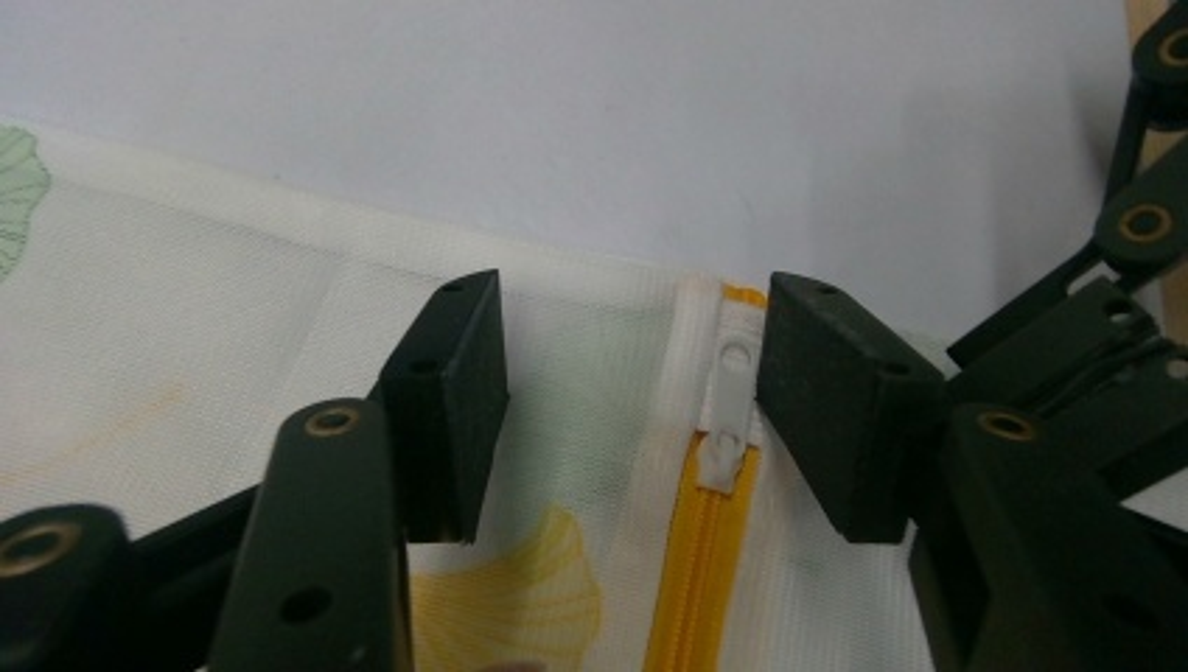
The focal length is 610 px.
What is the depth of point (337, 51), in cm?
14.2
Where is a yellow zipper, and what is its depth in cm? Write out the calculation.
Pixel: (707, 530)
Endpoints: (668, 549), (734, 564)
Size in the image = √((734 - 668)² + (564 - 549)²) = 68 px
Actual size ≈ 1.1 cm
Distance = focal length · actual size / size in the image = 610 · 1.1 / 68 = 9.9 cm
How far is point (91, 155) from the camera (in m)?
0.13
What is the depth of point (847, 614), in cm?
9.9
